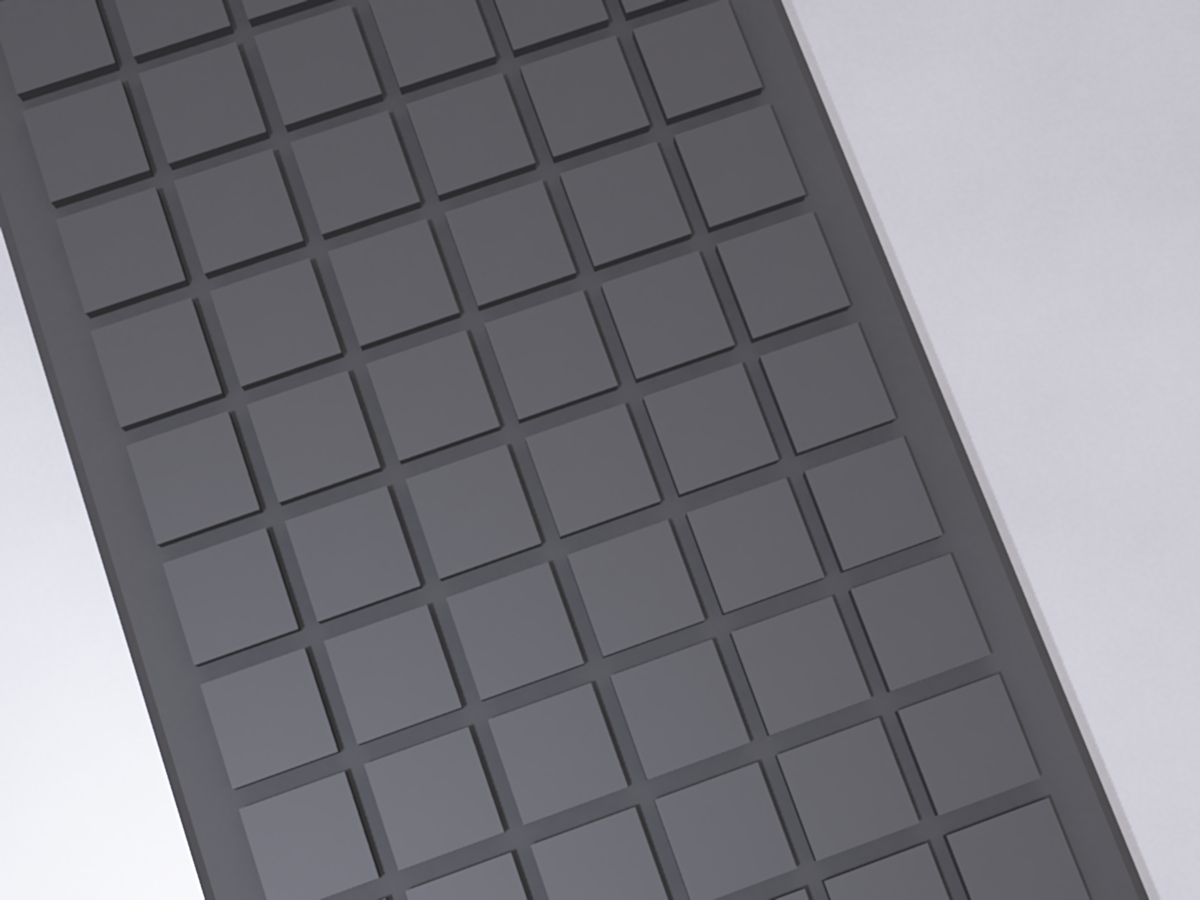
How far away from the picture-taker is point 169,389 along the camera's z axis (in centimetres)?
26.9

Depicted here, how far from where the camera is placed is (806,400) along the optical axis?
269mm

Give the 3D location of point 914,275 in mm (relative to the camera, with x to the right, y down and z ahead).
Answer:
(52, -29, 292)

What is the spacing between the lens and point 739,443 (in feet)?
0.878

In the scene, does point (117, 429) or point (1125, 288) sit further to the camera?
point (1125, 288)

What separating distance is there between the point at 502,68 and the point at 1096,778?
0.143m

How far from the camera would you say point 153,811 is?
273mm

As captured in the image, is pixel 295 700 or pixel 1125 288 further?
pixel 1125 288

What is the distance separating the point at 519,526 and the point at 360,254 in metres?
0.049

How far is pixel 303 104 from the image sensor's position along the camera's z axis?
278mm

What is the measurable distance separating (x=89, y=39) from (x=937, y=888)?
0.603ft

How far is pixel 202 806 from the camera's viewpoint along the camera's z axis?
10.18 inches

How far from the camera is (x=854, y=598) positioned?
0.263 meters

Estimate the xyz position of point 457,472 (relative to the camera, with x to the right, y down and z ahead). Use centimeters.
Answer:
(-2.1, 0.3, 26.6)

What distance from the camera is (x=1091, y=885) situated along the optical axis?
257 mm

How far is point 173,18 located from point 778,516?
0.124 m

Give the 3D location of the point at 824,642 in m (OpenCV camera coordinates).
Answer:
(0.033, 0.028, 0.261)

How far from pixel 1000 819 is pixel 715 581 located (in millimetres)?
54

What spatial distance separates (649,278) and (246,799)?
9.9cm

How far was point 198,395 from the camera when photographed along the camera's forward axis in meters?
0.268
